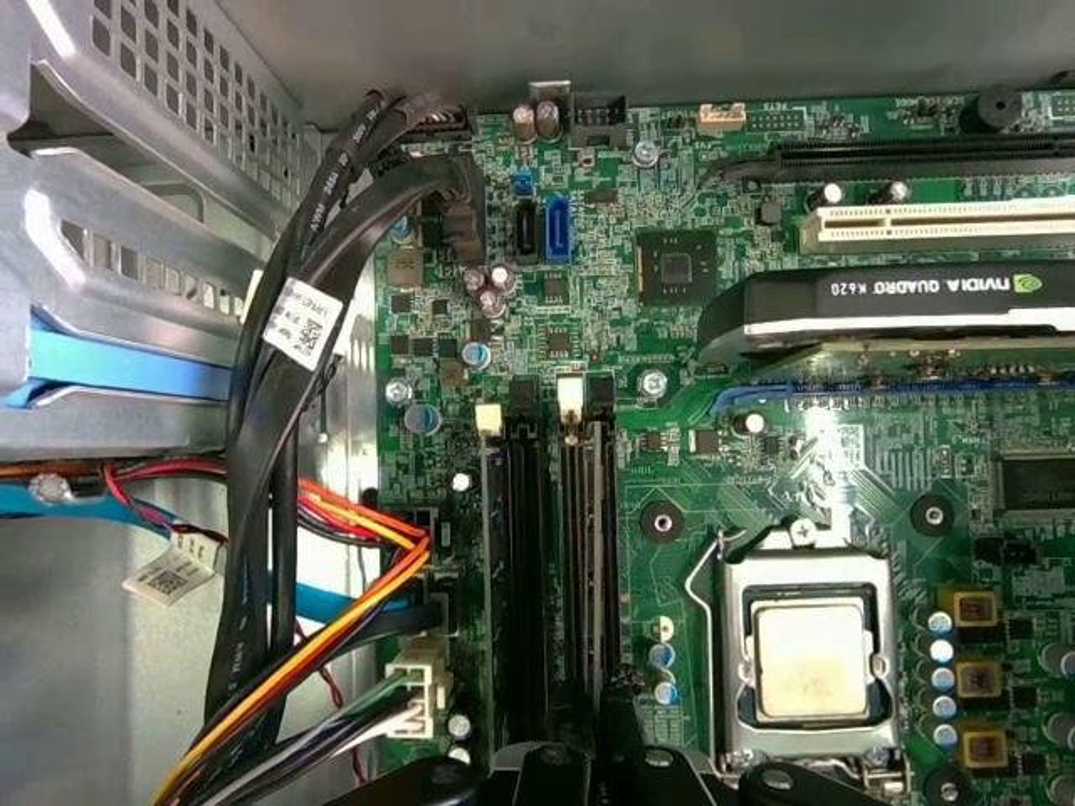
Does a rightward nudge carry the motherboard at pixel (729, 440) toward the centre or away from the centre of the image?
away from the centre
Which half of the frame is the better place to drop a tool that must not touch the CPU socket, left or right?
left
